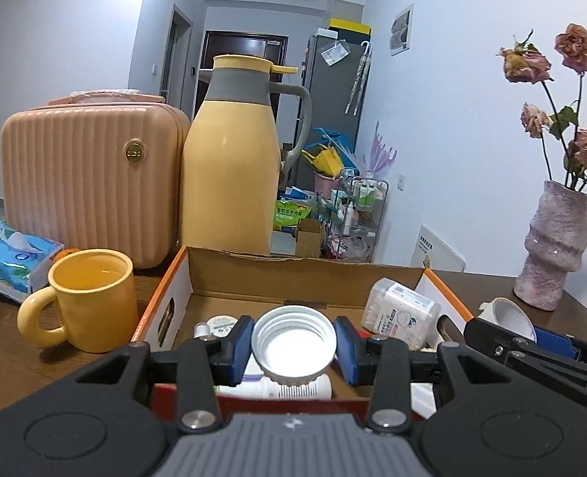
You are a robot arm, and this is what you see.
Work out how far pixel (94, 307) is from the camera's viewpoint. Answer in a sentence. The camera is separated from pixel (94, 307) by 26.1 centimetres.
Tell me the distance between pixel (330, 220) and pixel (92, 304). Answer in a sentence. The direct distance between pixel (330, 220) and pixel (92, 304) works out to 216.7 centimetres.
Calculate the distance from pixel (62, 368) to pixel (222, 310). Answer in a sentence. The distance from pixel (62, 368) to pixel (222, 310) is 20.7 centimetres.
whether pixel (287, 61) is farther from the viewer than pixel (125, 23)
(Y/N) Y.
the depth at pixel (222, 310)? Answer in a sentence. In this image, the depth of pixel (222, 310) is roughly 39.1 centimetres.
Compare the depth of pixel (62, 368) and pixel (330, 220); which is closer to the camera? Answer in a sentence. Checking pixel (62, 368) against pixel (330, 220), the one with less depth is pixel (62, 368).
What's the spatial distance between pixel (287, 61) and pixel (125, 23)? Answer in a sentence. Measured in 3D, the distance from pixel (287, 61) to pixel (125, 23) is 258.8 centimetres.
